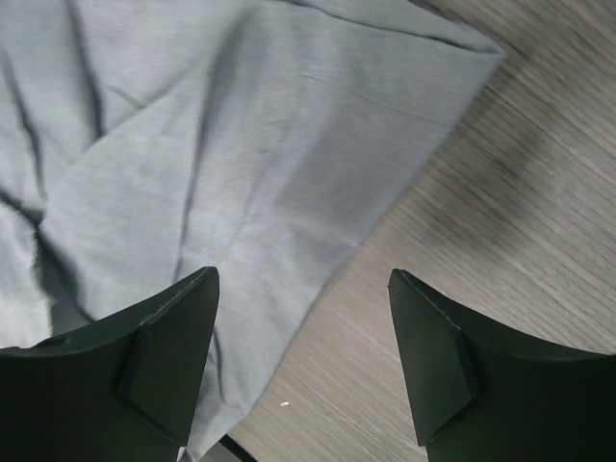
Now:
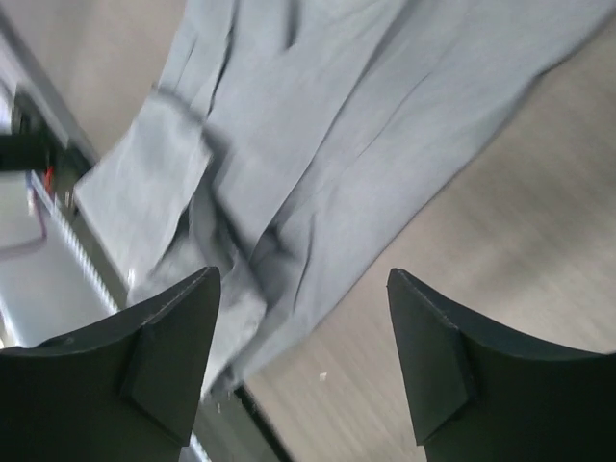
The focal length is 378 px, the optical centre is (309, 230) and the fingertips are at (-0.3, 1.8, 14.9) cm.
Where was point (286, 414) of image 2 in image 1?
[259, 441]
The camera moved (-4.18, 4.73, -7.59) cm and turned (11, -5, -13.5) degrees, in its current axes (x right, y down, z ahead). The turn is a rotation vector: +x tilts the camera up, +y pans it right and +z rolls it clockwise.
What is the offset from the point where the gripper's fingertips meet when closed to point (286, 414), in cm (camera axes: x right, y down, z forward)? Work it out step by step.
In image 1: (259, 441)
Lens distortion: small
With the camera's turn undone = (259, 441) rotated by (-11, 5, 13.5) degrees = (225, 527)
Disparity in y = 527 − 414 = 113 px
Pixels from centre = 527 − 230 = 297 px
Depth = (focal length × move down − pixels from centre × move ahead) ÷ disparity = (378 × 4.73 − 297 × (-7.59)) ÷ 113 = (1787.94 − (-2254.23)) ÷ 113 = 4042.17 ÷ 113 = 35.8 cm
Right of the camera ≈ -2.2 cm
Down from the camera ≈ 17.6 cm
Offset = (right, down, depth) − fingertips = (-2.2, 17.6, 35.8) − (-0.3, 1.8, 14.9) = (-1.9, 15.8, 20.9) cm
Between the fingers? no
